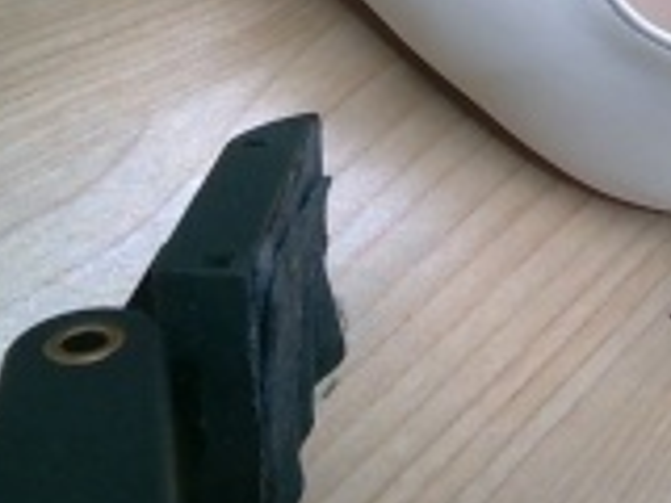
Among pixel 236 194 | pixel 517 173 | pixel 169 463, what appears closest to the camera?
pixel 169 463

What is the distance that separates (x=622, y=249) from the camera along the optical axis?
0.539 feet

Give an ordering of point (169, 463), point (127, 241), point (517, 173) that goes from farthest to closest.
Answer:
1. point (517, 173)
2. point (127, 241)
3. point (169, 463)

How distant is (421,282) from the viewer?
15.2cm

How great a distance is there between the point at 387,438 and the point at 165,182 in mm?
53

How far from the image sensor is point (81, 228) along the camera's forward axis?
0.142 m

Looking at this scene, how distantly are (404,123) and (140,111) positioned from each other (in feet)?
0.149

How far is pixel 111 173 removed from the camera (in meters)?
0.146

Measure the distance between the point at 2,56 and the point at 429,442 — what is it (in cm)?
9.1

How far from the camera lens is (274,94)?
15.7 cm

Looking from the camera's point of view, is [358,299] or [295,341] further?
[358,299]

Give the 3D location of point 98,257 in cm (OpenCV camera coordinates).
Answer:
(-3.5, 0.1, 14.1)

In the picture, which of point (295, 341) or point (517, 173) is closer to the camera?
point (295, 341)

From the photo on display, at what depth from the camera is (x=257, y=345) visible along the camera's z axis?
7.6 centimetres

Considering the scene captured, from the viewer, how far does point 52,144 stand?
0.145m

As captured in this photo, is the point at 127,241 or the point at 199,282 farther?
the point at 127,241

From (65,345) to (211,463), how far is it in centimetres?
1.6

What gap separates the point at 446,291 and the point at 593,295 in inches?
1.09

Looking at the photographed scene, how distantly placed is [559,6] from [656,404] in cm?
7.0

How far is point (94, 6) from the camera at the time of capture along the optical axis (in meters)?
0.155

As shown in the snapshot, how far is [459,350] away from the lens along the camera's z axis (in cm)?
15.0

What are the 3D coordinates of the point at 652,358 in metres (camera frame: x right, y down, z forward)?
(0.056, 0.019, 0.158)

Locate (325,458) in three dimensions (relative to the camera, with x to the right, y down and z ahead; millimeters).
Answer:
(-1, 31, 139)
